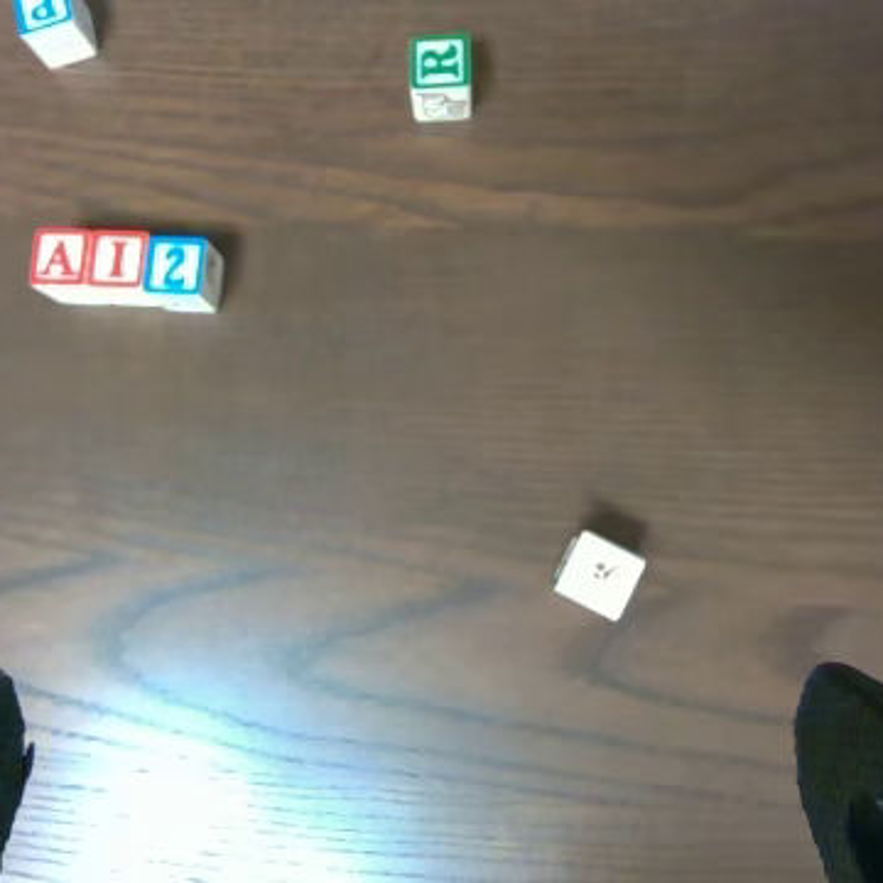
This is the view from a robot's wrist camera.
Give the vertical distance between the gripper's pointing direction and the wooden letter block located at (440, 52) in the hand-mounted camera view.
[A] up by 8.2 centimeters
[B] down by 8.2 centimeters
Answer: A
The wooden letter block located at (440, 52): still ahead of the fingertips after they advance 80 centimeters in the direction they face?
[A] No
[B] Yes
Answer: A
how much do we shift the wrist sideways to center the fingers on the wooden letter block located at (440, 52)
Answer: right by 1.9 centimeters
